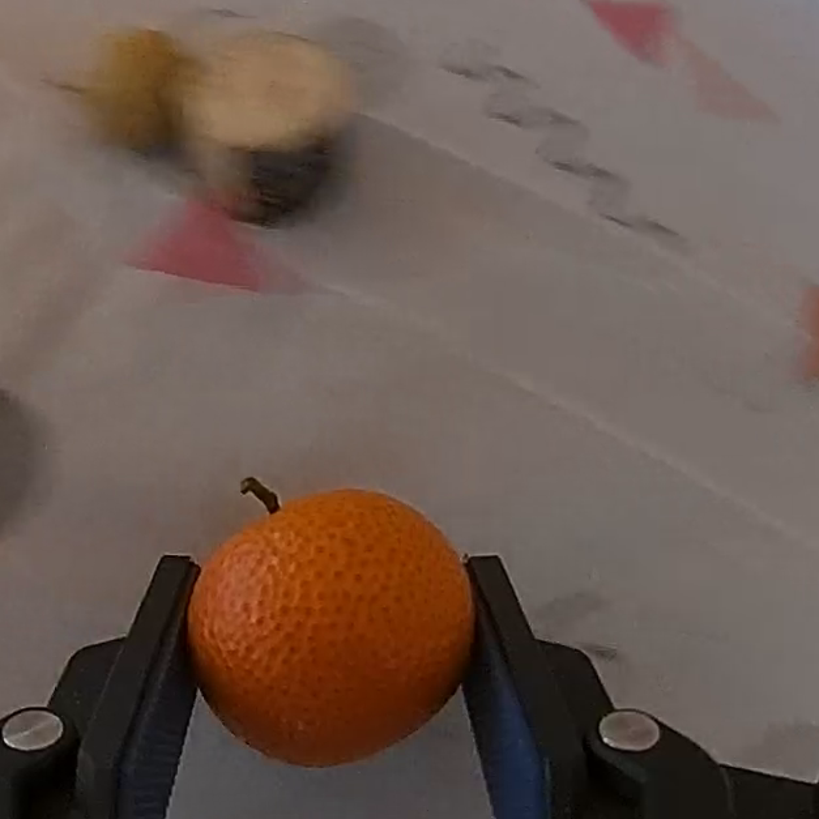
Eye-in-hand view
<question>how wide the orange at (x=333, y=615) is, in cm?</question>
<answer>3.6</answer>
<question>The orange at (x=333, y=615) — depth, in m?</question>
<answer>0.093</answer>
